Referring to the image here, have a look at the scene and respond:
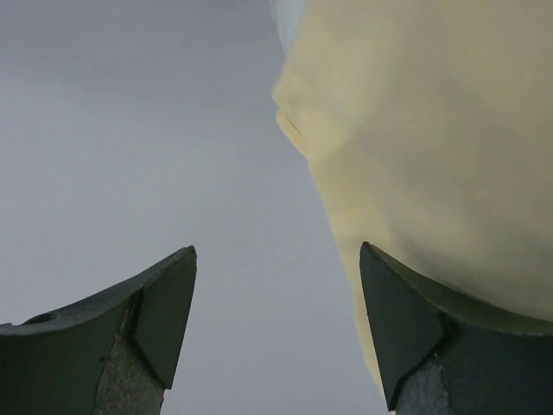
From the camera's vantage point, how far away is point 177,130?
39.1cm

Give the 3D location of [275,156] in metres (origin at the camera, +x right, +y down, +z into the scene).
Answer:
(-0.007, -0.062, 0.402)

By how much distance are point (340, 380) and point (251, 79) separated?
14.97 inches

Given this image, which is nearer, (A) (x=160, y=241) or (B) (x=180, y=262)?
(B) (x=180, y=262)

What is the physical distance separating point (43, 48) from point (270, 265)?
35.5 cm

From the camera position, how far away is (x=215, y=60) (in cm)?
39.2

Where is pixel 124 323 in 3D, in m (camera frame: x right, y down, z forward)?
(-0.038, 0.028, 0.081)

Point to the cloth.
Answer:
[432,130]

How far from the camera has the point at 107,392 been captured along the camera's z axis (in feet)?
0.24

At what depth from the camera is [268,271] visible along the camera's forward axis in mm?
405

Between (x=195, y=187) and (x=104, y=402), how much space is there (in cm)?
33.3

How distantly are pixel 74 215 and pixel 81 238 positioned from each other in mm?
27

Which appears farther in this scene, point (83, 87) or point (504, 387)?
point (83, 87)

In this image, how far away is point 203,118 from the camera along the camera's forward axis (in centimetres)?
39.3

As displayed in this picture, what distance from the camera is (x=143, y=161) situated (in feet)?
1.27

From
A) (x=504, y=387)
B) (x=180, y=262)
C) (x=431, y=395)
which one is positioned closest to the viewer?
(x=504, y=387)

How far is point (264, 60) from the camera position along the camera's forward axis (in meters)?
0.40

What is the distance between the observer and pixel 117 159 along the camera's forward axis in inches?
15.18
